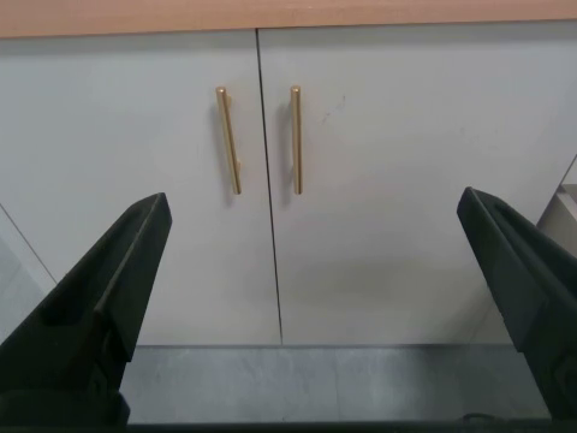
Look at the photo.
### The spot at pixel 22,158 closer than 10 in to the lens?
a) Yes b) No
b) No

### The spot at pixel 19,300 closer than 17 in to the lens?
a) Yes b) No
b) No

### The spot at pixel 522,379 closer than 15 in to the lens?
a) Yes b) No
b) No

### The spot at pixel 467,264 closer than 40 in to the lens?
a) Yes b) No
a) Yes

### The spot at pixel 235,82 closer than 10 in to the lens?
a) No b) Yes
a) No

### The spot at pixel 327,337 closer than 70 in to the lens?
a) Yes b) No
a) Yes

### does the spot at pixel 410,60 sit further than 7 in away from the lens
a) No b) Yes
b) Yes

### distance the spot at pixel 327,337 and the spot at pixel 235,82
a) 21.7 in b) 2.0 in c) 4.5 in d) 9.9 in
a) 21.7 in

